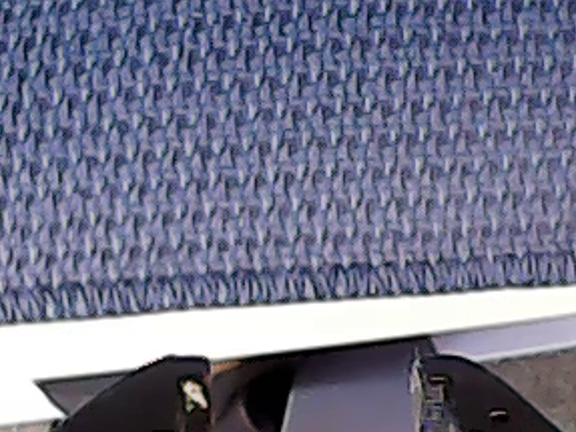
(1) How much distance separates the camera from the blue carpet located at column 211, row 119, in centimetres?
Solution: That's 28.9 cm.
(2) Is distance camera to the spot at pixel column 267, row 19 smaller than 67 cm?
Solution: Yes.
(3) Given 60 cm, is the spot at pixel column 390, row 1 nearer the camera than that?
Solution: Yes.
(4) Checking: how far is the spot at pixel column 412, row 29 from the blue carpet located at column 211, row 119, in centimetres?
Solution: ~4.8 cm
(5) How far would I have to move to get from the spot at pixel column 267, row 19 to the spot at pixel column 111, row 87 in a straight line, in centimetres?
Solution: Close to 3.7 cm.
